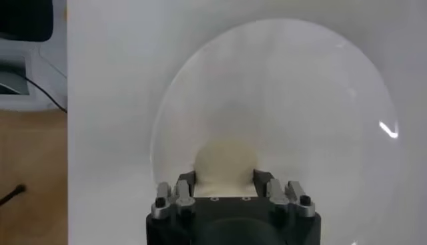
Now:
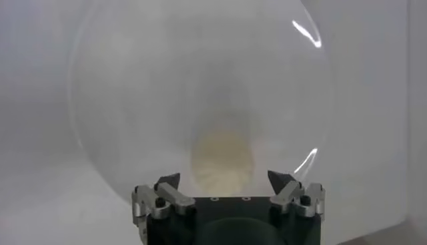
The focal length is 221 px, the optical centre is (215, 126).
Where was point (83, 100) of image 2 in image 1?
[160, 146]
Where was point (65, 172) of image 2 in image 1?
[133, 207]
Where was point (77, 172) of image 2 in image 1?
[143, 209]
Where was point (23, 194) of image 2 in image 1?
[95, 221]
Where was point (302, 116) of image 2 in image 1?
[364, 180]
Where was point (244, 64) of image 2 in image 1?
[311, 123]
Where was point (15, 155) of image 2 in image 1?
[95, 186]
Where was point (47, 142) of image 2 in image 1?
[123, 177]
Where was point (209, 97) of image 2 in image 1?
[274, 152]
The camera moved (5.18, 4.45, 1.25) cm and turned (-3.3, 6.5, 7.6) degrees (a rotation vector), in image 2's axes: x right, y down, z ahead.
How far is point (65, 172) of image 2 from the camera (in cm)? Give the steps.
In image 1: (133, 207)
Lens distortion: small
Without the rotation = (133, 207) rotated by (3.3, -6.5, -7.6) degrees = (116, 208)
Shift in x = 116 - 65 = 51 px
Pixels from centre = 116 - 215 = -99 px
Depth = (focal length × move right - pixels from centre × move ahead) / shift = (221 × 5.18 - (-99) × 1.25) / 51 = (1144.78 - (-123.75)) / 51 = 1268.53 / 51 = 24.9 cm
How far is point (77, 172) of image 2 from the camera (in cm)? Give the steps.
In image 1: (143, 209)
Lens distortion: small
Without the rotation = (143, 209) rotated by (3.3, -6.5, -7.6) degrees = (127, 208)
Shift in x = 127 - 77 = 50 px
Pixels from centre = 127 - 215 = -88 px
Depth = (focal length × move right - pixels from centre × move ahead) / shift = (221 × 5.18 - (-88) × 1.25) / 50 = (1144.78 - (-110)) / 50 = 1254.78 / 50 = 25.1 cm
